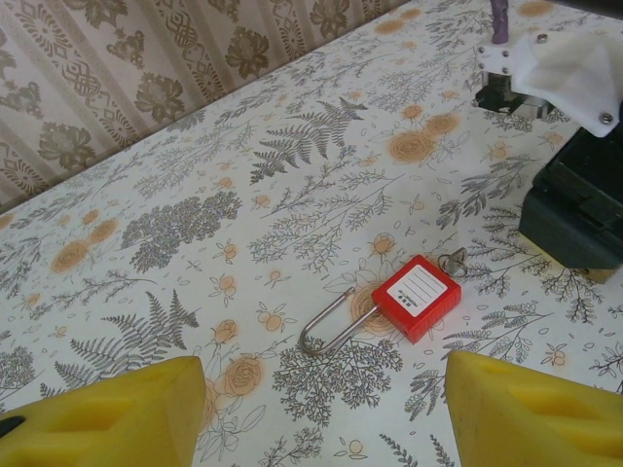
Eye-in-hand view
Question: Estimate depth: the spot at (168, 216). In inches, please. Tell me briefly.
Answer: Looks like 15.5 in.

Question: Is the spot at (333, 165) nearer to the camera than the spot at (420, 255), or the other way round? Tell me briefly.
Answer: The spot at (420, 255).

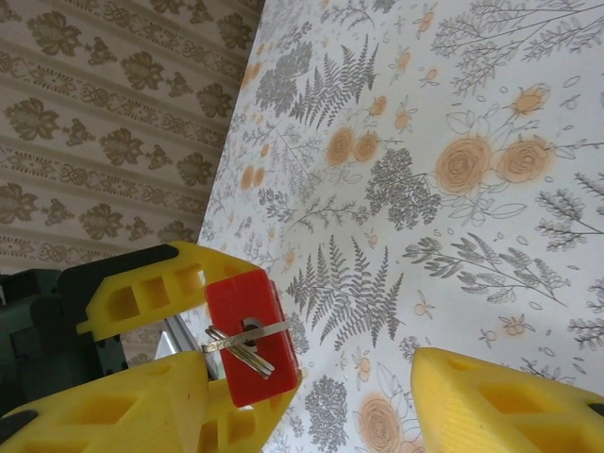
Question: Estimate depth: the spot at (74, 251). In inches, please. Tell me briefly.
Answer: Looks like 25.7 in.

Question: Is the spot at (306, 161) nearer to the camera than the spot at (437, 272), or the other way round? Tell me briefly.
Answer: The spot at (437, 272).

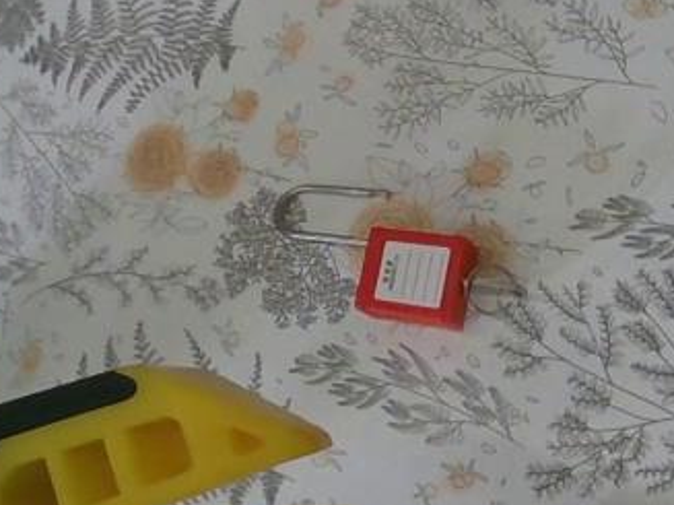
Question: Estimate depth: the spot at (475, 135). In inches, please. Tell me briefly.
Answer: Looks like 14.9 in.

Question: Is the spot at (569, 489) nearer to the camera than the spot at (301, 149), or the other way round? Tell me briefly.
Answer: The spot at (569, 489).

